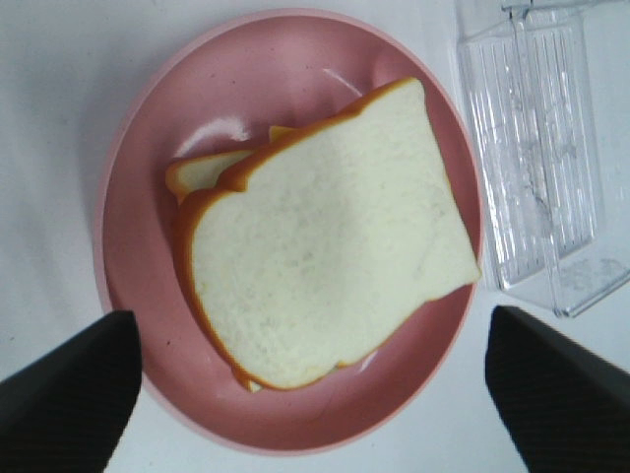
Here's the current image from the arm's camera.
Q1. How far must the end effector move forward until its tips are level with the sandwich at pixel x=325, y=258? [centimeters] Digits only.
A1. 8.0

